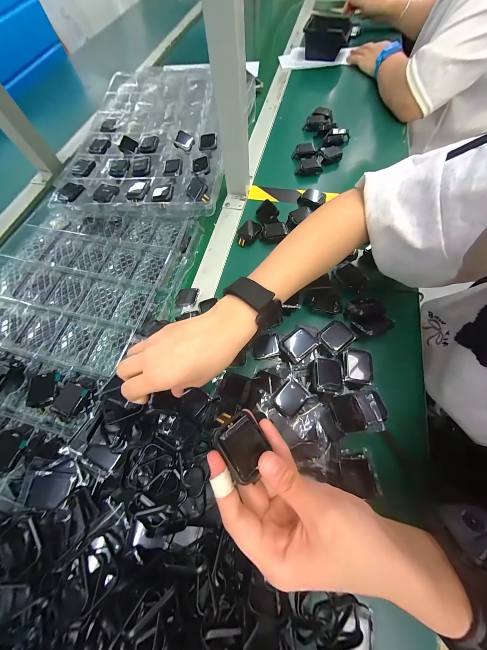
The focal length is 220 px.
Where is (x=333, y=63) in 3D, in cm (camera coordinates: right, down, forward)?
(25.9, -75.4, 63.7)

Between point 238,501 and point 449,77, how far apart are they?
30.14 inches

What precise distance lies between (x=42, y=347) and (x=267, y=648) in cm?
40.5

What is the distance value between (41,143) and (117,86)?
0.778ft

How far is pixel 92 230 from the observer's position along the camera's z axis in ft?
1.302

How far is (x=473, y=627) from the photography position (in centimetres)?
14.2

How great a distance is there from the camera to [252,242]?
0.384 meters

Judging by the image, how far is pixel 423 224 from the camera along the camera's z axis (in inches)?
8.10

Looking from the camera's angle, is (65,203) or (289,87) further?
(289,87)

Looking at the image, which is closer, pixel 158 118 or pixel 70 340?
pixel 70 340

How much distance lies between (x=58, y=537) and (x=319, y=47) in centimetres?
112.3

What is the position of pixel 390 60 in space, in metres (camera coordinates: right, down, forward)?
(0.342, -0.616, 0.514)

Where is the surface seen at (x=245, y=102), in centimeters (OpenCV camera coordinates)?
(0.3, -31.9, 31.7)

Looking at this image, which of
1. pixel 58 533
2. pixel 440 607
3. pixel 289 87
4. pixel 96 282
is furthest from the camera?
pixel 289 87

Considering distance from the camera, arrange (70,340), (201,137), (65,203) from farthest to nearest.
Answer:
1. (201,137)
2. (65,203)
3. (70,340)

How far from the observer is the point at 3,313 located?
342 millimetres

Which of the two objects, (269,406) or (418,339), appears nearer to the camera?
(269,406)

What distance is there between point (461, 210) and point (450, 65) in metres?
0.503

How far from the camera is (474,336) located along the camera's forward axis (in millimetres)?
211

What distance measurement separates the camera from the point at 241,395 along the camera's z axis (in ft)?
0.907

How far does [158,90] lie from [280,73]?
1.187 ft

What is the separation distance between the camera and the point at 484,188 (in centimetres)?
16.7

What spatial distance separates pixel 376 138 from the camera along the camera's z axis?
533mm
